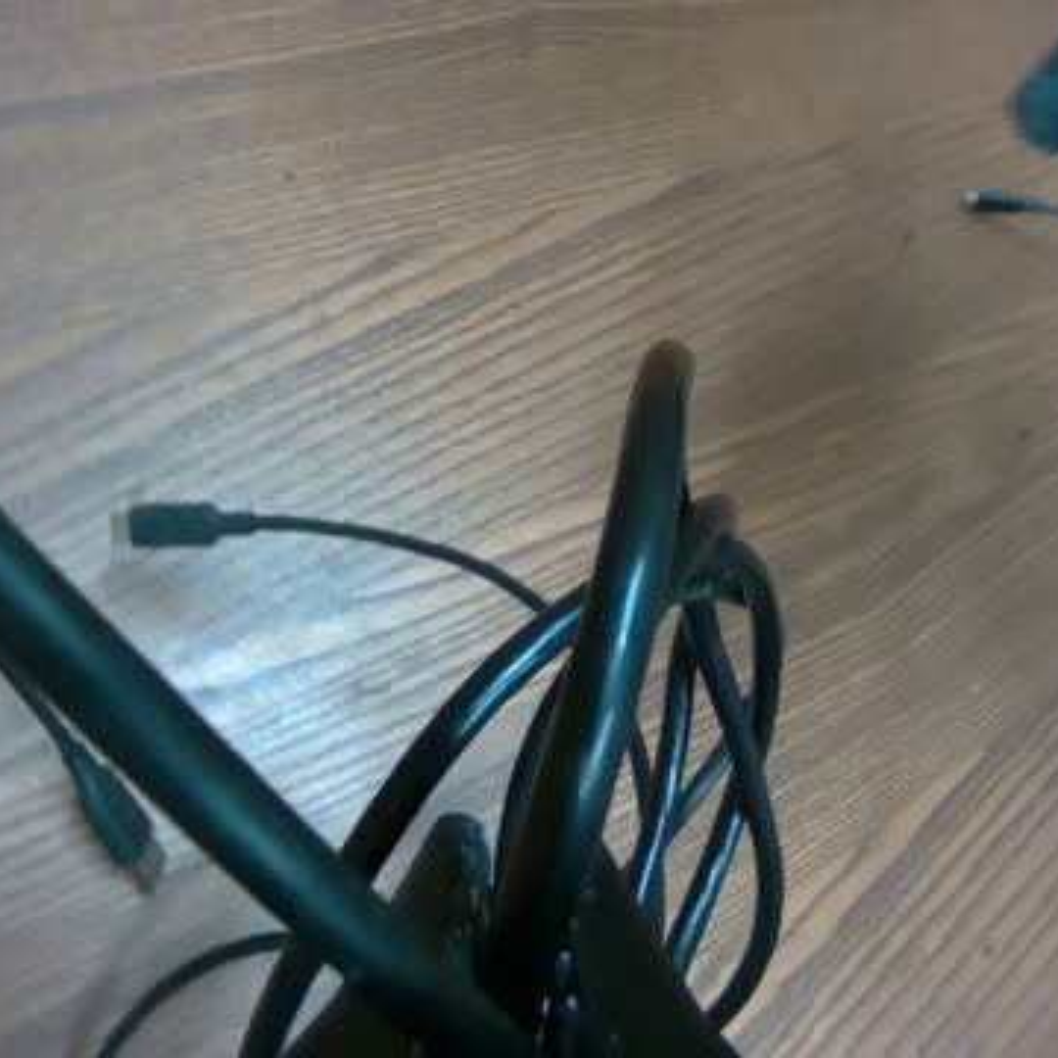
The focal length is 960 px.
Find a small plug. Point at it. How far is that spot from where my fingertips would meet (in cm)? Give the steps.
Where the fingertips would meet: at (525, 868), depth ≈ 9.5 cm
Small plug: at (157, 524), depth ≈ 30.6 cm
Ahead = object depth − fingertip depth = 30.6 − 9.5 = 21.1 cm
Right of the fingertips ≈ -12.0 cm
Down from the fingertips ≈ -3.6 cm
Total distance = √(ahead² + right² + down²) = √(21.1² + (-12.0)² + (-3.6)²) = 24.5 cm
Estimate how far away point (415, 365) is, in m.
0.36
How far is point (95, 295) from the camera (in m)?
0.33
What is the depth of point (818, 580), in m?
0.39
